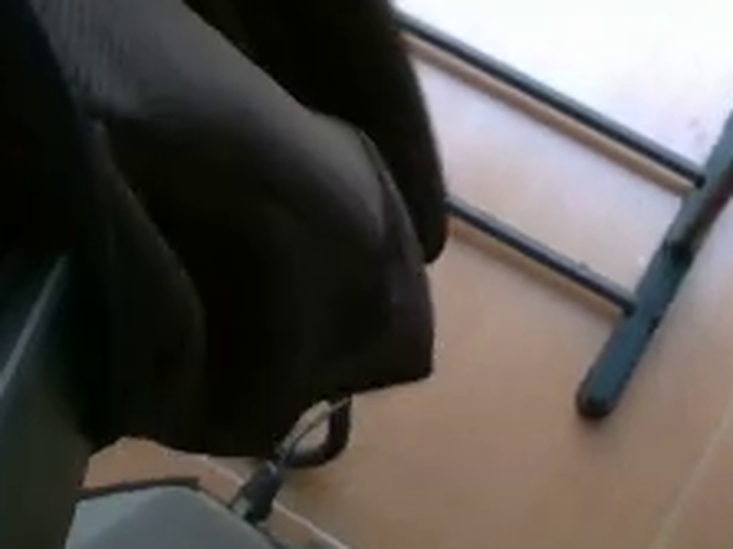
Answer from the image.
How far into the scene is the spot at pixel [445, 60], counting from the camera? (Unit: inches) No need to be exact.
46 in, roughly.

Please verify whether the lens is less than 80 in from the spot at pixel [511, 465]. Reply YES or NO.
YES

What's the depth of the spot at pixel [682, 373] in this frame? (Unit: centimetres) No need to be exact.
About 108 cm from the camera.

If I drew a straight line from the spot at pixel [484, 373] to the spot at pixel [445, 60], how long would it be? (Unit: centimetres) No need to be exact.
They're about 34 cm apart.

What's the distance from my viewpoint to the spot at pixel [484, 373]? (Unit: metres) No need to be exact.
Somewhere near 1.09 m.

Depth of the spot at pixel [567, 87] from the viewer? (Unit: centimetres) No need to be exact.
Depth: 114 cm.

